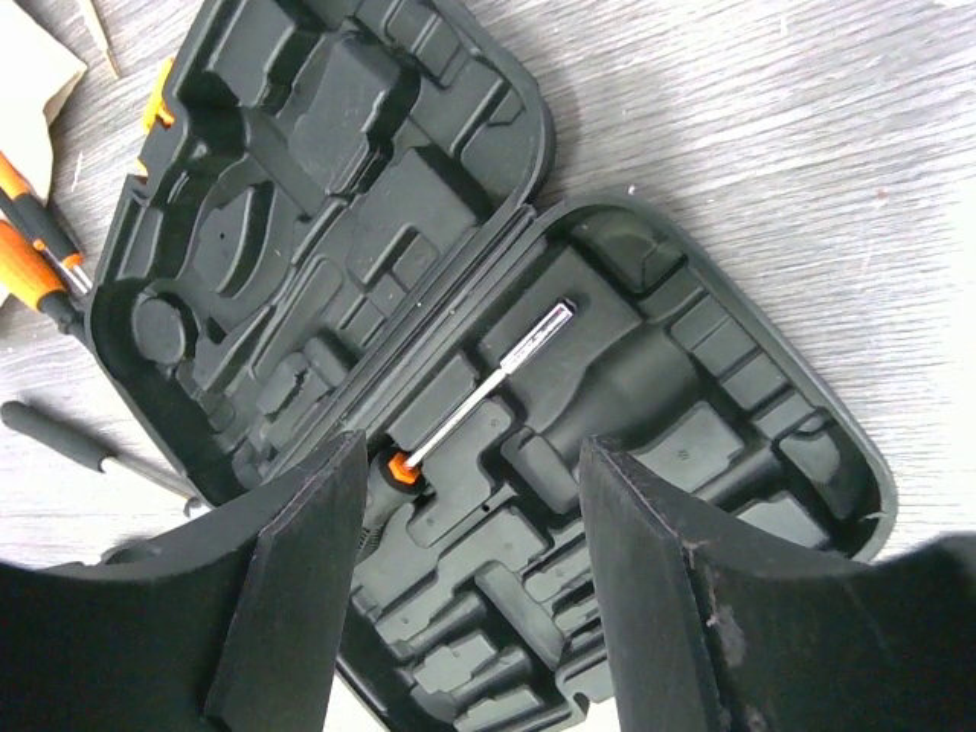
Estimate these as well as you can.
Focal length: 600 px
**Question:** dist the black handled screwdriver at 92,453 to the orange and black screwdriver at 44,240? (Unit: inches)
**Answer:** 5.2

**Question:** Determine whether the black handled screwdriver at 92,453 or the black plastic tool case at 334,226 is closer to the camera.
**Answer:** black plastic tool case

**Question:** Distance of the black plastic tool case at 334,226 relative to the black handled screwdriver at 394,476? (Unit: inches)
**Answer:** 4.3

